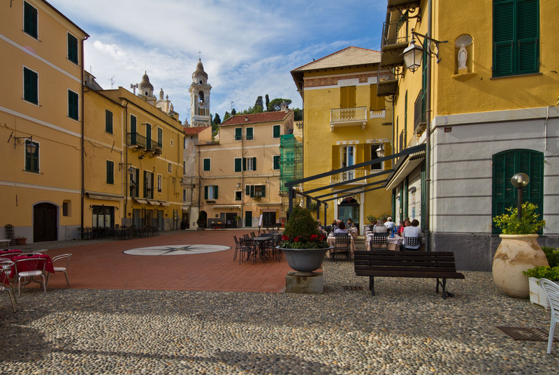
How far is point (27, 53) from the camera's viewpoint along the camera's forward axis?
16.2 metres

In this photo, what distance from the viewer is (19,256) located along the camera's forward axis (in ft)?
21.0

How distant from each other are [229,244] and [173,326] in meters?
12.6

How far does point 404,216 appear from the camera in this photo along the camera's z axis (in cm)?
1418

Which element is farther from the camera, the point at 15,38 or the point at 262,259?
the point at 15,38

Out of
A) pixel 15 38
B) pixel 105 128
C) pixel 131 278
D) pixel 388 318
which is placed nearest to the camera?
pixel 388 318

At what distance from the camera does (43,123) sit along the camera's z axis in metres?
17.0

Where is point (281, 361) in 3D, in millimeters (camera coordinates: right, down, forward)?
(25, 1757, 3404)

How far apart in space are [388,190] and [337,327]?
55.5ft

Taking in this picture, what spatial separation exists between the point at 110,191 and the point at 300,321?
21468 mm

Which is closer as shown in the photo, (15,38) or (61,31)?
(15,38)

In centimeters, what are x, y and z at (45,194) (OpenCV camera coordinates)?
(-1185, 35, 1709)

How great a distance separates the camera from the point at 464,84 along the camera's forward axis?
26.5ft

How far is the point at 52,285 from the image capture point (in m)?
6.95

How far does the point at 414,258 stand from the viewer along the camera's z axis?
580cm

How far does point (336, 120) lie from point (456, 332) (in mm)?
17141

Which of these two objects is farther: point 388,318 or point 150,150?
point 150,150

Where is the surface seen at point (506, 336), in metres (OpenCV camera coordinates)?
(2.66, 1.74, 3.95)

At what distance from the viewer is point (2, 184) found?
14.7 meters

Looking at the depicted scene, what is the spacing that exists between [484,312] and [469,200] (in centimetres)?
375

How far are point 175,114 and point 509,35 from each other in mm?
32003

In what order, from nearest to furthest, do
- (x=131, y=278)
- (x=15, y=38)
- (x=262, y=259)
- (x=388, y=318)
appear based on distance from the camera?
(x=388, y=318) < (x=131, y=278) < (x=262, y=259) < (x=15, y=38)

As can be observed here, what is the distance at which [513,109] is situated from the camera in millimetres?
7703
